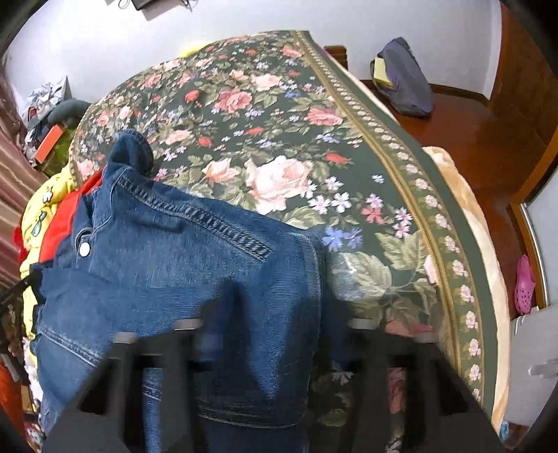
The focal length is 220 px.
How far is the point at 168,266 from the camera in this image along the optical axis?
142mm

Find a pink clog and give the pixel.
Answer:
(525,285)

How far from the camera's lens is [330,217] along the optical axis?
0.457 ft

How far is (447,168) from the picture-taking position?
158mm

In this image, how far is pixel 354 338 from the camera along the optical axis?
70 mm

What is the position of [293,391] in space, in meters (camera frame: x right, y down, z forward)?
(0.009, 0.072, 0.077)

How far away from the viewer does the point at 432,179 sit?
14.5cm

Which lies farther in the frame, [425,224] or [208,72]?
[208,72]

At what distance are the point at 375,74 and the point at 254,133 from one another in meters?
1.11

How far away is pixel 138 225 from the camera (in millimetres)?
157

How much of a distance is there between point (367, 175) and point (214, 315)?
14.9 cm

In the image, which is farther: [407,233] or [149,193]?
[149,193]

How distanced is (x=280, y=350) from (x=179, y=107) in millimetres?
379

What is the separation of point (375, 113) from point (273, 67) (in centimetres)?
24.1

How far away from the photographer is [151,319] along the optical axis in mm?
114

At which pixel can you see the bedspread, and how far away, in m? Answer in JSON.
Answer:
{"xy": [279, 122], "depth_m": 0.253}

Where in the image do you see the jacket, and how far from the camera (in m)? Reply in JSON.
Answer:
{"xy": [167, 258], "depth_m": 0.145}

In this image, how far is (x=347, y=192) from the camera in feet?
0.48

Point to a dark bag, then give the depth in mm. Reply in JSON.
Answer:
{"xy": [405, 80], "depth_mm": 768}

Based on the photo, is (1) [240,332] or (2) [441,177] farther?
(2) [441,177]

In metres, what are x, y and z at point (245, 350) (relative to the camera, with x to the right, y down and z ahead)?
(-0.013, 0.058, 0.092)
